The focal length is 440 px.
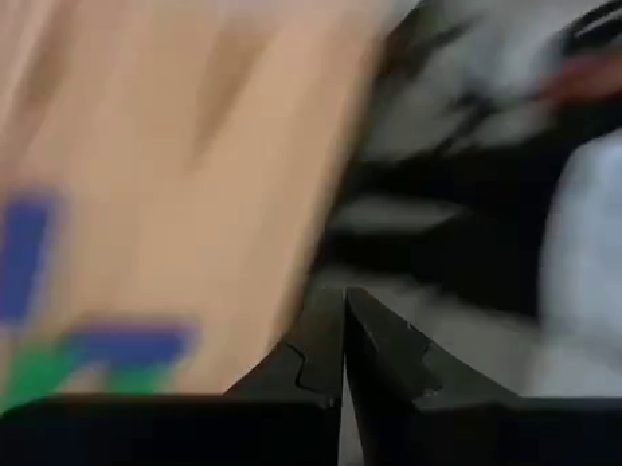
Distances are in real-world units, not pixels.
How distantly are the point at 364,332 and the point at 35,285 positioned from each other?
237 millimetres

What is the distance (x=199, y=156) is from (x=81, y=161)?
0.238ft

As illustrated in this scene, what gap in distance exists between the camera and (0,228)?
0.759ft

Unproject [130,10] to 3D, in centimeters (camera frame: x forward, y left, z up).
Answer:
(24.8, 10.4, 12.8)

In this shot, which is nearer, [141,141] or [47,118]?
[47,118]

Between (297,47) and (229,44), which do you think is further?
(297,47)

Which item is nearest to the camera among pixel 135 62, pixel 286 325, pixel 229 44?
pixel 135 62

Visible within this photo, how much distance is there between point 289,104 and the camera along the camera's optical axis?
32.6cm

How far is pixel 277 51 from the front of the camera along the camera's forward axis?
311mm

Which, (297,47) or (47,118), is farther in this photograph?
(297,47)

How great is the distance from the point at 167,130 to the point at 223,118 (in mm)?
41

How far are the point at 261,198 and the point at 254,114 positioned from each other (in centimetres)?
6.1

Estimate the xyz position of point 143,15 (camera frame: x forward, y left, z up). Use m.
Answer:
(0.252, 0.099, 0.128)

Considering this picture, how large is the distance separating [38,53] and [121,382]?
20.6 cm

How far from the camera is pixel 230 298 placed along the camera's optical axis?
0.329m

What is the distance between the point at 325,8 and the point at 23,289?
280 mm

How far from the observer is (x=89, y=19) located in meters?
0.236

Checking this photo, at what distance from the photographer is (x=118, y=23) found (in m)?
0.246

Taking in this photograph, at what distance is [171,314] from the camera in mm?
303

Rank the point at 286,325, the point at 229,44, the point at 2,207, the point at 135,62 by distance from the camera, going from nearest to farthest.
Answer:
1. the point at 2,207
2. the point at 135,62
3. the point at 229,44
4. the point at 286,325

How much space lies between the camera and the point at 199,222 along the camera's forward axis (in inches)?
11.86

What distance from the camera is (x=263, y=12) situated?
0.978 ft

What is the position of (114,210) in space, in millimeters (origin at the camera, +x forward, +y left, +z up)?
(266, 121, 14)
